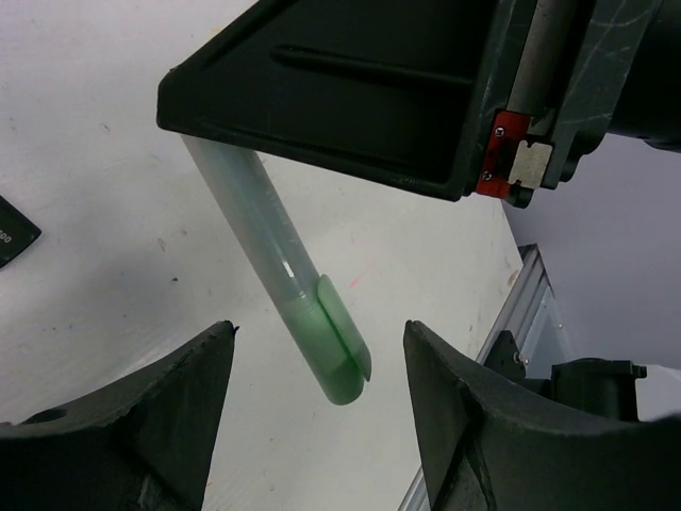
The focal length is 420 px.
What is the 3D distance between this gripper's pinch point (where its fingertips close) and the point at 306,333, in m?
0.017

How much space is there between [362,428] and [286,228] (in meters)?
0.234

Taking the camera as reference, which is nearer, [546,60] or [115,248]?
[546,60]

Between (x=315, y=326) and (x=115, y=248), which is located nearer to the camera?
(x=315, y=326)

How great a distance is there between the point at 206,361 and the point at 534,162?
0.311 feet

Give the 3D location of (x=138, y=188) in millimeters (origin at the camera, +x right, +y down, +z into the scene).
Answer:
(-110, -37, 218)

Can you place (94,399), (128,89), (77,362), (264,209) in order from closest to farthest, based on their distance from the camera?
(94,399) < (264,209) < (77,362) < (128,89)

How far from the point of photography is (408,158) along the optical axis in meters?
0.098

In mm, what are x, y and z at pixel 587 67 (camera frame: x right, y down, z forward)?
(45, -36, 77)

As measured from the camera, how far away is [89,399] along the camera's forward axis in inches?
3.16

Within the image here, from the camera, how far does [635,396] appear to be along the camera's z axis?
1.098ft

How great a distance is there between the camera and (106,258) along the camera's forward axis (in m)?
0.202

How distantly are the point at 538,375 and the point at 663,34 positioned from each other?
576mm

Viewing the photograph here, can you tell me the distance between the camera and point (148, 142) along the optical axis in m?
0.226

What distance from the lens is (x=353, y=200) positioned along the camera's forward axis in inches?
13.75

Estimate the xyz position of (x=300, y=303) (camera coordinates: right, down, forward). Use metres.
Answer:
(-0.015, 0.014, 0.129)

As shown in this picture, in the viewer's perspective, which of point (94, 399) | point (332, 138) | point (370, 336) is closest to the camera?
point (94, 399)

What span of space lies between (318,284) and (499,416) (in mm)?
75

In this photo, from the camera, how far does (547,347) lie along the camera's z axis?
621 mm

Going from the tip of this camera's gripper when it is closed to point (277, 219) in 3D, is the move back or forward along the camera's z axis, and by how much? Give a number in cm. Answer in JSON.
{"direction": "back", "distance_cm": 2.2}

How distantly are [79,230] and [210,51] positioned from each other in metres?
0.139

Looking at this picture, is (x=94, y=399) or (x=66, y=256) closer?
(x=94, y=399)

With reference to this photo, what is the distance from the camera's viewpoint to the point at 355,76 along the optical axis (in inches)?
3.78

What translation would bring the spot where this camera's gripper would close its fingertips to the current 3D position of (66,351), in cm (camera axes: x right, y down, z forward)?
(-11.7, 1.7, 3.5)

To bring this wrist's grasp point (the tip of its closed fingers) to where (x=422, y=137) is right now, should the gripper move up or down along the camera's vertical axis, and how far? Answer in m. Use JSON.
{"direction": "up", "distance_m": 0.052}

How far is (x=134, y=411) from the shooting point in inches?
2.89

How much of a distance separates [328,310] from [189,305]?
5.02 inches
